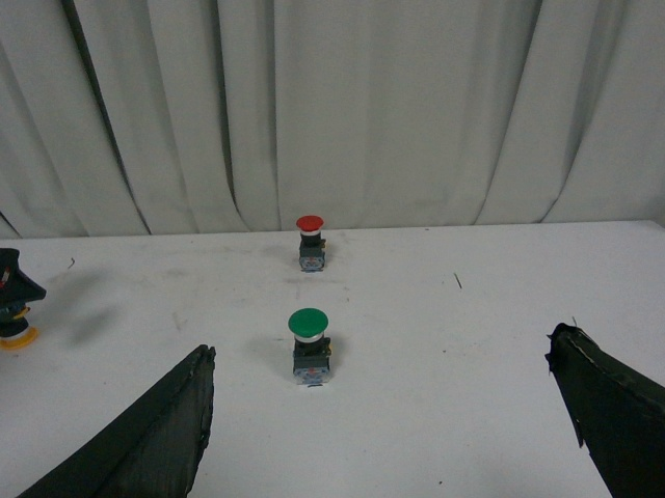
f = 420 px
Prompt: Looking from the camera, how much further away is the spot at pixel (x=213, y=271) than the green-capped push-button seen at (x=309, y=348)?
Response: Roughly 216 mm

